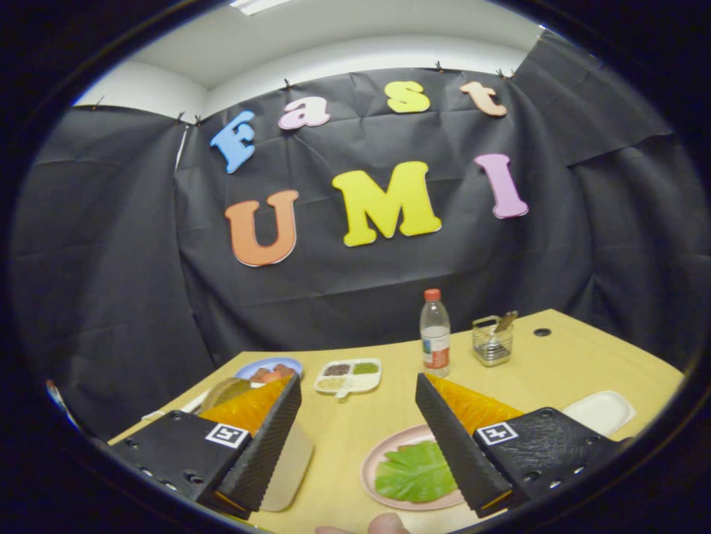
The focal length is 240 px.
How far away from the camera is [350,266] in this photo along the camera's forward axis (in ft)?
2.808

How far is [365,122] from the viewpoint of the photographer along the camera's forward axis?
2.718 feet

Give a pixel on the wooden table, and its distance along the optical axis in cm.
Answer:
[358, 437], 30.9 cm

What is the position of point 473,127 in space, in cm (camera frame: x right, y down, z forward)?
(50.1, -69.6, 76.2)

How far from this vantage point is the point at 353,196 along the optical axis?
0.855m

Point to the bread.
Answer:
[288,475]

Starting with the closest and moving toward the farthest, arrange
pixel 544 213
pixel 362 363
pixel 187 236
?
pixel 362 363 < pixel 544 213 < pixel 187 236

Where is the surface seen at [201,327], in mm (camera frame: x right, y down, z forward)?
(-685, 300, 857)

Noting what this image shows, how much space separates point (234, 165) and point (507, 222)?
3.886 feet

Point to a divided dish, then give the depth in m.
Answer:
(349, 377), 0.522 m

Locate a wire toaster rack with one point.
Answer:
(491, 342)

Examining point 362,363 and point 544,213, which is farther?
point 544,213

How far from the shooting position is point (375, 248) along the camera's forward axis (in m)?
0.850

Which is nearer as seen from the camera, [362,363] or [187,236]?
[362,363]

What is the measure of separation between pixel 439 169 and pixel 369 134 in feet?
1.074

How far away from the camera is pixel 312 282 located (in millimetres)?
865

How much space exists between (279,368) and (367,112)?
1154mm

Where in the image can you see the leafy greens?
(415,472)

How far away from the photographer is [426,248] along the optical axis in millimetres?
829

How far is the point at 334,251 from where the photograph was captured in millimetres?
863

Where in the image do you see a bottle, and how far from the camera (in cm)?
(435,332), 45.4 cm

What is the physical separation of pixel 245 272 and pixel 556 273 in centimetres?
129.8

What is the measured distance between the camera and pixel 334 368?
585 millimetres
